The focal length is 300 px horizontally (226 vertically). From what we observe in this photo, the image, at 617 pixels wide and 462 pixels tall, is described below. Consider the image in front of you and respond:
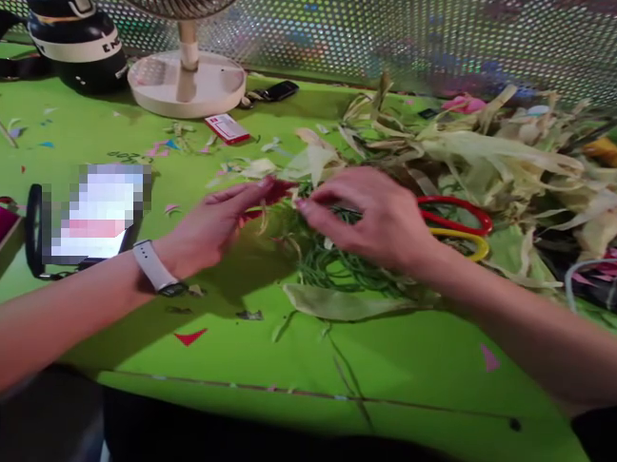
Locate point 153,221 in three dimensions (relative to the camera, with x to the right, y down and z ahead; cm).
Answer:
(-18.2, -1.2, 32.5)

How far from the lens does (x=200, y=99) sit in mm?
393

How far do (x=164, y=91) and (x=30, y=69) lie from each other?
0.243 m

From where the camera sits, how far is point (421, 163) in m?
0.454

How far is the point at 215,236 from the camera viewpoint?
25.3cm

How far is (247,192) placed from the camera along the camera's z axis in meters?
0.266

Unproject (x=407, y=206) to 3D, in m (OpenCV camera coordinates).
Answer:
(0.073, -0.026, 0.250)

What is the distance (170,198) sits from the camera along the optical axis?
13.45 inches

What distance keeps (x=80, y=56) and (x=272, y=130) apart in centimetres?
30.2

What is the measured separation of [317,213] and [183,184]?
20.8 cm

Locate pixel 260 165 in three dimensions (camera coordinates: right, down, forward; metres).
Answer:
(-0.055, -0.099, 0.331)

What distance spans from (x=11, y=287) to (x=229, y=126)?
1.204 feet

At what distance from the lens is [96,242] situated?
29.2cm

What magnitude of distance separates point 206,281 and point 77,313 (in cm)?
12.0

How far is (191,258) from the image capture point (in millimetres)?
247

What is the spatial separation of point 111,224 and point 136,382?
205 millimetres

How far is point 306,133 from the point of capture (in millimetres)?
426

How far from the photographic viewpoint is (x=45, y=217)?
0.285 metres

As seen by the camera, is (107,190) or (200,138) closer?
(107,190)
